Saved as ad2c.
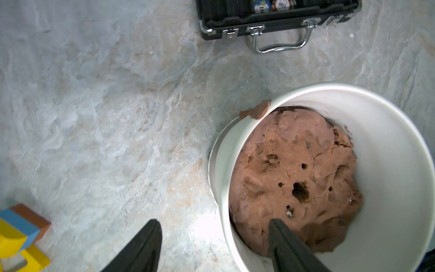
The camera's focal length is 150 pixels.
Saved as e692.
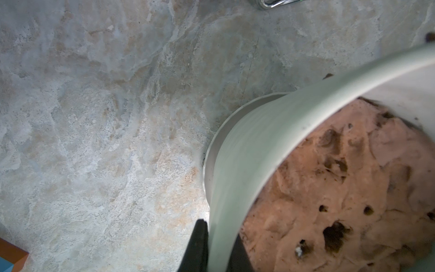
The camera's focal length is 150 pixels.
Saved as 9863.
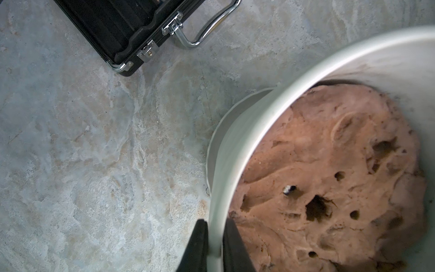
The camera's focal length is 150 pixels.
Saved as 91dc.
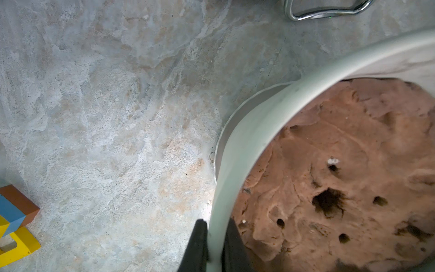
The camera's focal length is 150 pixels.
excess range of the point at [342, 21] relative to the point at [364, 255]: 107 mm
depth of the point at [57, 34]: 239 mm
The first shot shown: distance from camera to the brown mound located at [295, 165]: 192 mm
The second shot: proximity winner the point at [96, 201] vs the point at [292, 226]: the point at [292, 226]
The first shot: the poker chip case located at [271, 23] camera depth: 279 mm
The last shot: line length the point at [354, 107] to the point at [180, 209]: 248 mm
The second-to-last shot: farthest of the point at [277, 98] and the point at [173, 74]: the point at [173, 74]
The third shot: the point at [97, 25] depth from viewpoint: 209 mm
